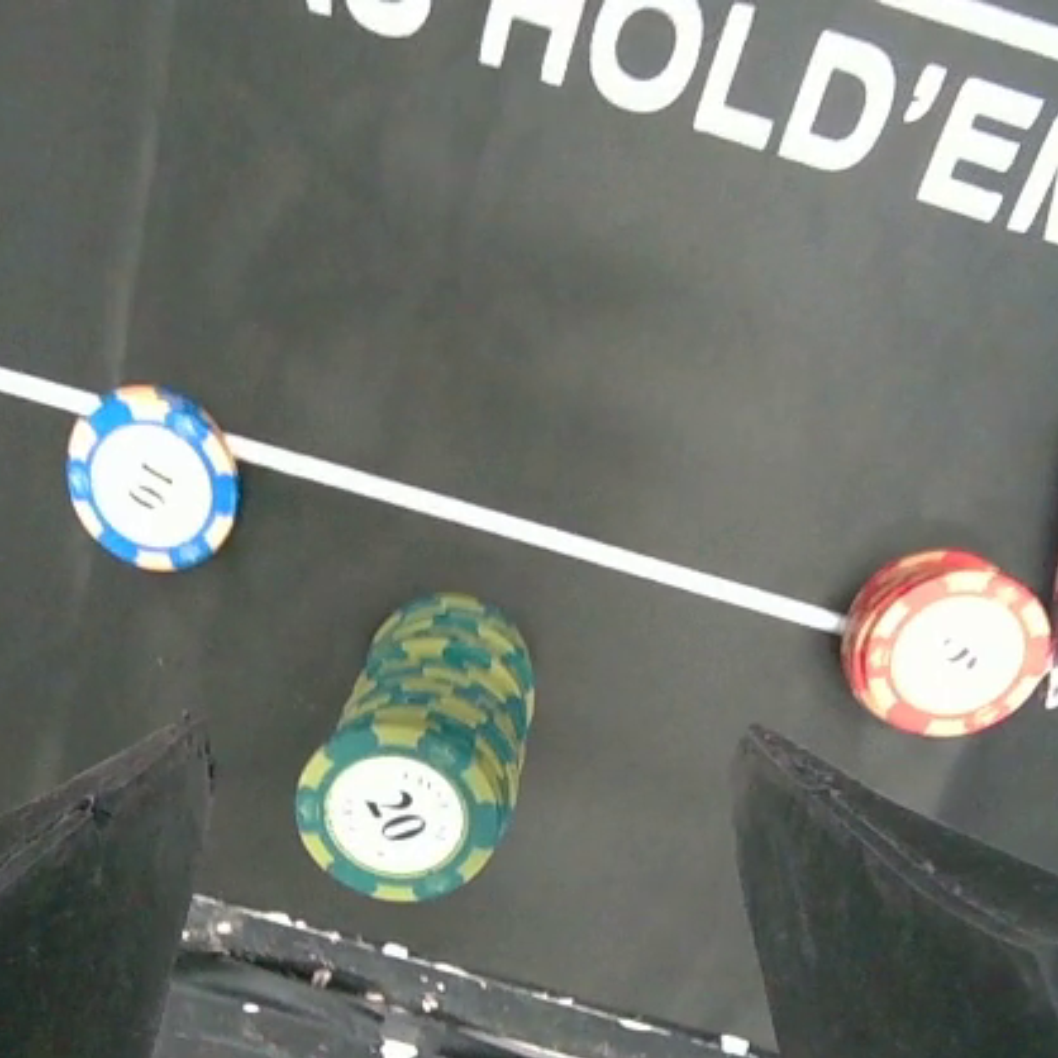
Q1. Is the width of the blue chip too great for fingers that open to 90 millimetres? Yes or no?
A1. no

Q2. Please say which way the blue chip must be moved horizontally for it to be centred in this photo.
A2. right

